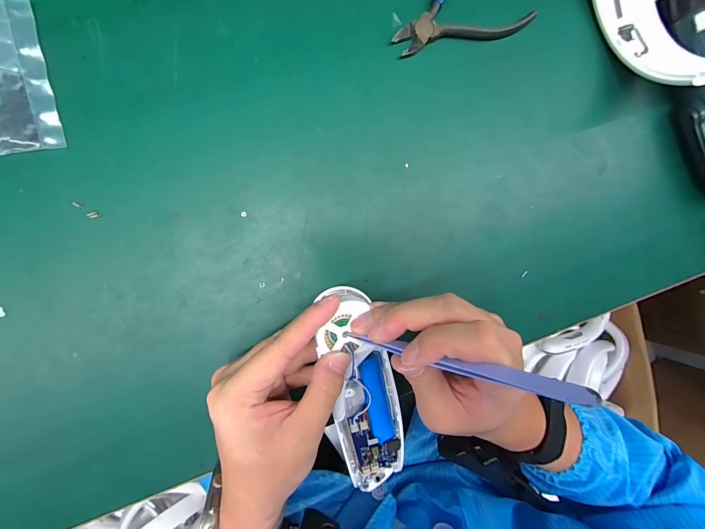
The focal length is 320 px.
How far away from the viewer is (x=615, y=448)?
0.264m

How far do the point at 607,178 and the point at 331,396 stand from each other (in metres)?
0.300

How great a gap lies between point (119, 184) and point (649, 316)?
1.387 meters

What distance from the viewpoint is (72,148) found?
0.231 m

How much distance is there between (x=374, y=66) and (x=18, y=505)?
0.430 meters

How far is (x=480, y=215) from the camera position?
0.884ft

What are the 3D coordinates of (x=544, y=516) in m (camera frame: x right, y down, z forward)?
(0.170, 0.222, 0.280)

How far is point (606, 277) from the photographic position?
291 mm

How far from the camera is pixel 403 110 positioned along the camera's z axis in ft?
0.846

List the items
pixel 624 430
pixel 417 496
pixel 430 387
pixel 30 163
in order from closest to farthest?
pixel 430 387 → pixel 30 163 → pixel 624 430 → pixel 417 496

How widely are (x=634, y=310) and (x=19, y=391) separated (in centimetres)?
117.5

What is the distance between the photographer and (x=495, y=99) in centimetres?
26.7

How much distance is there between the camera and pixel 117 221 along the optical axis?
23.8 centimetres

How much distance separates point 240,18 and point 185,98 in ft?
0.241

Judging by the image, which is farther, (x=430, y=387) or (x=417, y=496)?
(x=417, y=496)

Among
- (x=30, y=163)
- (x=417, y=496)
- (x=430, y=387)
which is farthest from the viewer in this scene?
(x=417, y=496)

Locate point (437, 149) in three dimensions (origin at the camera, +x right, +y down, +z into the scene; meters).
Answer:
(0.070, -0.096, 0.264)

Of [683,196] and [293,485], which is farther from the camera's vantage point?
[683,196]

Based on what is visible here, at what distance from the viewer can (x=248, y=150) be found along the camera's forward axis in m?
0.245

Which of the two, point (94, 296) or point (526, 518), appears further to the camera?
point (526, 518)

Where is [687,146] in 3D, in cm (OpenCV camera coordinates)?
(29.8, -10.4, 28.2)

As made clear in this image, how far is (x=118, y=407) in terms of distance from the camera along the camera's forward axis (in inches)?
9.46
